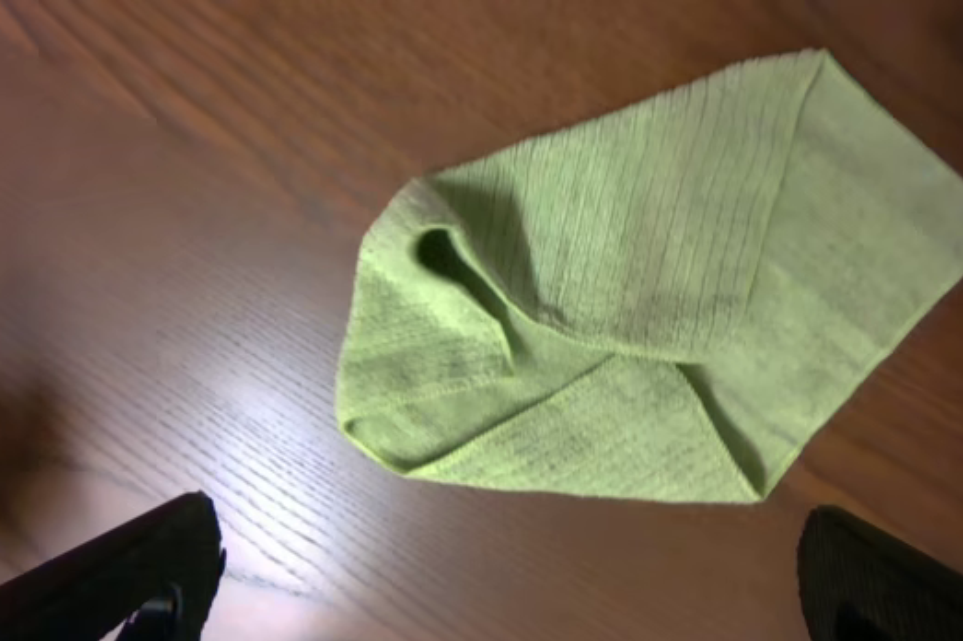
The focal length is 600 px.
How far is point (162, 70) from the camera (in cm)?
30.7
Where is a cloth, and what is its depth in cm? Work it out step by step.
Pixel: (621, 315)
Edges: (457, 484), (834, 61)
Span in the image = sqrt((834 - 457)^2 + (484 - 61)^2) = 567 px
Physical span: about 28.9 cm
Depth = focal length * physical span / span in the image = 600 * 28.9 / 567 = 30.6 cm
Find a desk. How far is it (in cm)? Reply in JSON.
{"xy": [140, 277], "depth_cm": 31.8}
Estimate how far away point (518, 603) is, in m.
0.328
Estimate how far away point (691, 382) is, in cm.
31.3
